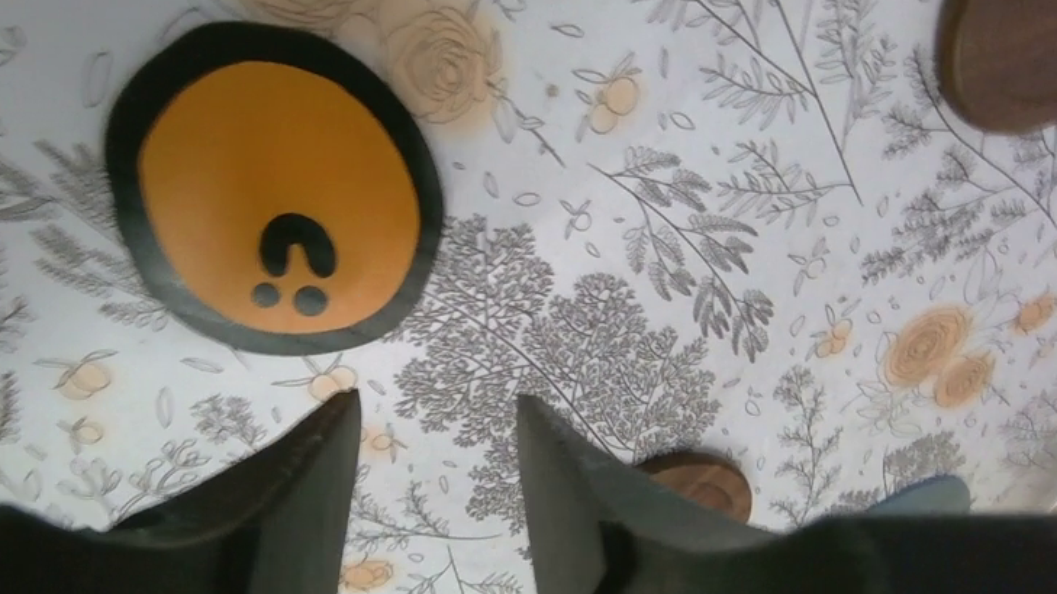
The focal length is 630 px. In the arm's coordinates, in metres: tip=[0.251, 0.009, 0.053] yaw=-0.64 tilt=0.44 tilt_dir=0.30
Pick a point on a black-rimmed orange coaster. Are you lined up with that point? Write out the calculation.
Black-rimmed orange coaster: pixel (268, 164)
Going straight down, the gripper lands at: (397, 317)
Gap right in the picture ≈ -0.031 m
Gap up in the picture ≈ 0.048 m
Picture right, in the arm's axes = (cos(yaw), sin(yaw)) = (cos(-0.64), sin(-0.64)) = (0.802, -0.597)
Picture up, in the arm's axes = (-sin(yaw), cos(yaw)) = (0.597, 0.802)
Move = gap right · picture right + gap up · picture up = -0.031 · (0.802, -0.597) + 0.048 · (0.597, 0.802) = (0.004, 0.057) m
Goal = tip + move = (0.251, 0.009) + (0.004, 0.057) = (0.255, 0.066) m
Length of the move = √(0.004² + 0.057²) = 0.057 m
Lined up (within 0.02 m)? 0.057 ≥ 0.02, so no
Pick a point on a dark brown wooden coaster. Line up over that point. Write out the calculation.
Dark brown wooden coaster: pixel (701, 475)
Going straight down, the gripper lands at: (397, 317)
Gap right in the picture ≈ 0.122 m
Gap up in the picture ≈ -0.090 m
Picture right, in the arm's axes = (cos(yaw), sin(yaw)) = (cos(-0.64), sin(-0.64)) = (0.802, -0.597)
Picture up, in the arm's axes = (-sin(yaw), cos(yaw)) = (0.597, 0.802)
Move = gap right · picture right + gap up · picture up = 0.122 · (0.802, -0.597) + (-0.090) · (0.597, 0.802) = (0.044, -0.145) m
Goal = tip + move = (0.251, 0.009) + (0.044, -0.145) = (0.295, -0.136) m
Length of the move = √(0.044² + (-0.145)²) = 0.152 m
Lined up to begin with (within 0.02 m)? 0.152 ≥ 0.02, so no
